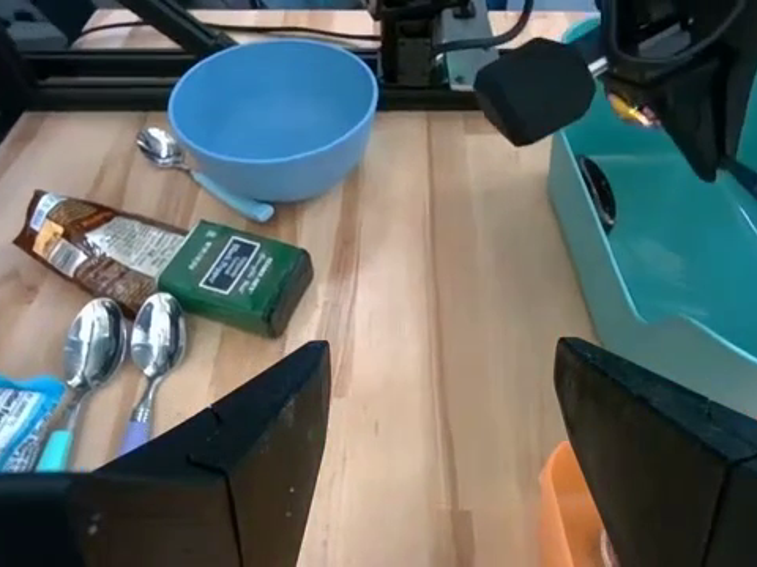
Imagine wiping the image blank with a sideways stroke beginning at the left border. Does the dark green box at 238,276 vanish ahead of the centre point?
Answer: yes
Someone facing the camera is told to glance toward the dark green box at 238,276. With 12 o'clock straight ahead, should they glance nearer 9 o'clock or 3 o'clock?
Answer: 3 o'clock
